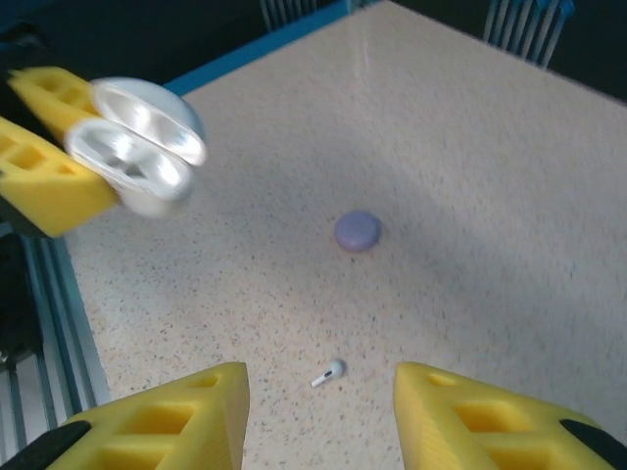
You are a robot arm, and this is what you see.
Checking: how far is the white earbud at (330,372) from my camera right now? 347 millimetres
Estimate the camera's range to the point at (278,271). 428 millimetres
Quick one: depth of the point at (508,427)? 67 millimetres
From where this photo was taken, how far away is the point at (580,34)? 503 millimetres
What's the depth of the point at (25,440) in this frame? 361 millimetres
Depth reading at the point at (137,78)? 686 millimetres
